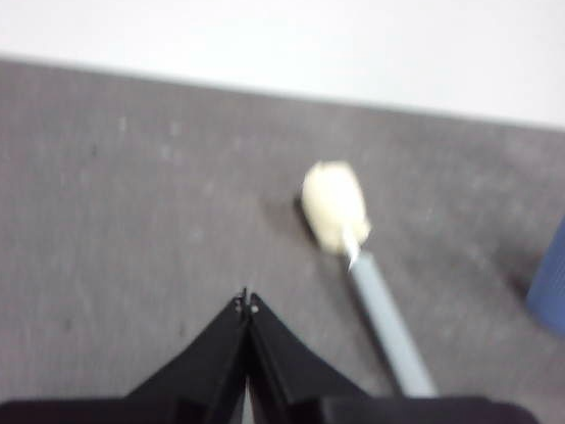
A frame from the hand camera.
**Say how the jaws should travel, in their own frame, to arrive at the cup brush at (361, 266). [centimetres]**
Move the gripper 9.5 cm right, 10.2 cm down and 22.9 cm forward.

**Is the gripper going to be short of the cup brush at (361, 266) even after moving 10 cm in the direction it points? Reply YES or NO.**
YES.

